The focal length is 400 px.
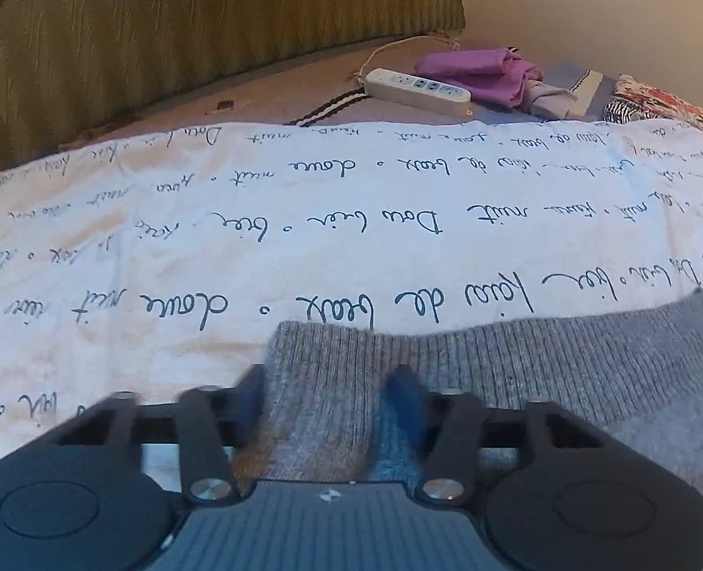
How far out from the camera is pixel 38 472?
49 mm

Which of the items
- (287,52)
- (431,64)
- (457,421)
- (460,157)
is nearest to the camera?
(457,421)

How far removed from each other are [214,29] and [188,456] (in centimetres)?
81.3

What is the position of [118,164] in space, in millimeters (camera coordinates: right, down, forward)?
(-197, -104, 285)

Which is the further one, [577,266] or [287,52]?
[287,52]

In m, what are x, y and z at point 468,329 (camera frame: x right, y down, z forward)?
(0.052, 0.019, 0.171)

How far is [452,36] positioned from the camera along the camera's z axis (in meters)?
1.30

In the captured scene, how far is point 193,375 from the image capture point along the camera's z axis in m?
0.15

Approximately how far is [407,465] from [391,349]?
0.05 metres

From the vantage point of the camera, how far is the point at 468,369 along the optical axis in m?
0.15

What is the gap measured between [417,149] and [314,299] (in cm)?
17.5

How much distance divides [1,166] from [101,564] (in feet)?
2.15

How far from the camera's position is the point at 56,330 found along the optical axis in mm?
163

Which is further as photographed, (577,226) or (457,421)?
(577,226)

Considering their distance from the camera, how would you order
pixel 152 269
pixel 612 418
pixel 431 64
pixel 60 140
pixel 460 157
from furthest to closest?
pixel 431 64, pixel 60 140, pixel 460 157, pixel 152 269, pixel 612 418

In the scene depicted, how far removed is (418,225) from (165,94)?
0.63 metres

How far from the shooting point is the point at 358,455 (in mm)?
123

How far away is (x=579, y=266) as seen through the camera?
0.663 feet

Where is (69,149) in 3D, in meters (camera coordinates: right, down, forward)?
(-0.437, -0.214, 0.480)

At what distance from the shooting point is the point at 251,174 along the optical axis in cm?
26.7

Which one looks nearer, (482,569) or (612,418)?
(482,569)

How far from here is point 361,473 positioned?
11.9 cm

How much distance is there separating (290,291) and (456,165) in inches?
6.65
